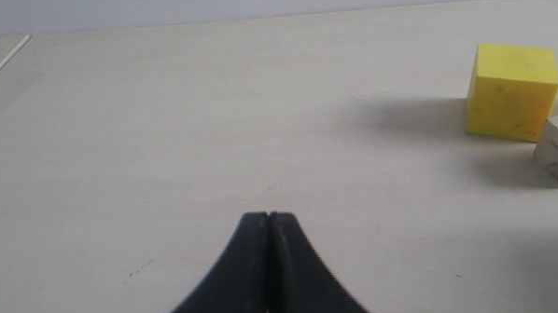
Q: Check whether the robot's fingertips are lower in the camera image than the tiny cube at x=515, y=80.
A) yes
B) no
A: A) yes
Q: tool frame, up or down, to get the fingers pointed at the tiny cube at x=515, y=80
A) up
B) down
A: B) down
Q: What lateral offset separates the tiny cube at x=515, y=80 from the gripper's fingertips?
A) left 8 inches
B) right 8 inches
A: B) right 8 inches
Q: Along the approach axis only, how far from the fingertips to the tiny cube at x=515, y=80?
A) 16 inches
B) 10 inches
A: B) 10 inches
